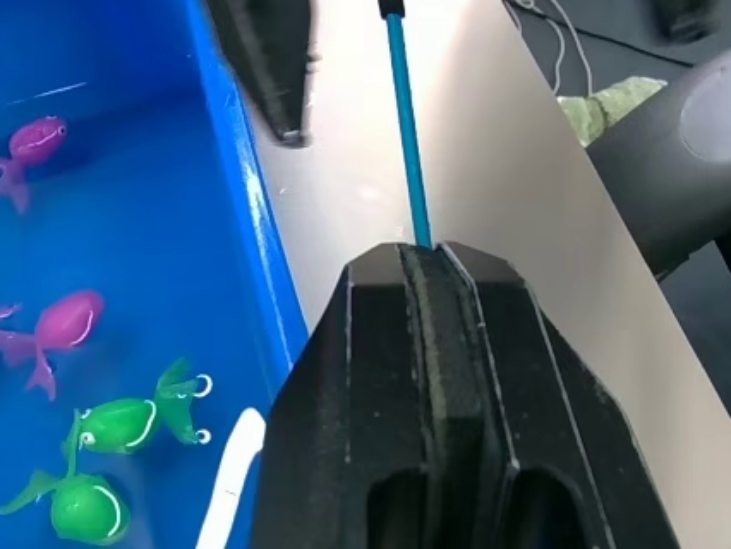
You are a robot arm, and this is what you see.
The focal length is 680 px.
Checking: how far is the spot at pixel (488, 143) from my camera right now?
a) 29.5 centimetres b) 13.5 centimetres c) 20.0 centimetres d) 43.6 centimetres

a

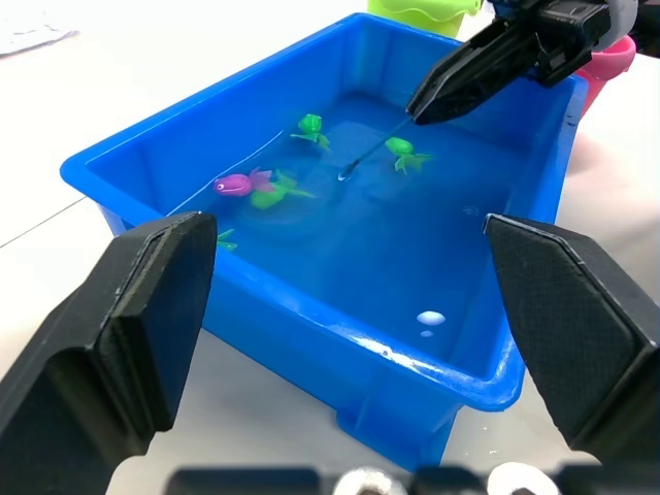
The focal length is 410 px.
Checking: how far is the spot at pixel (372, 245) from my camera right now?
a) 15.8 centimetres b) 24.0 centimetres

b

